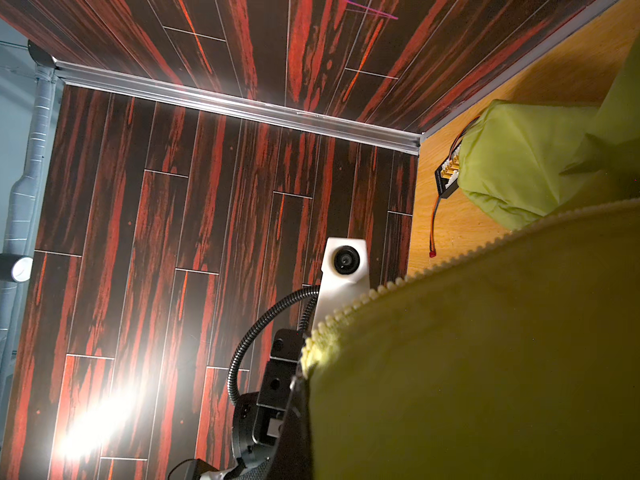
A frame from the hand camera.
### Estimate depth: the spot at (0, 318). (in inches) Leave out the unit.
71.3

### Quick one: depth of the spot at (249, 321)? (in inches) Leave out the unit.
28.4

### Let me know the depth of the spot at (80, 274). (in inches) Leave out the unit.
25.8

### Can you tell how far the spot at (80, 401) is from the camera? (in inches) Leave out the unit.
25.5

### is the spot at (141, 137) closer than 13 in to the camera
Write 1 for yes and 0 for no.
0

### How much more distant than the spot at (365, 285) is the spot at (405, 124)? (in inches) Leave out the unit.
20.6

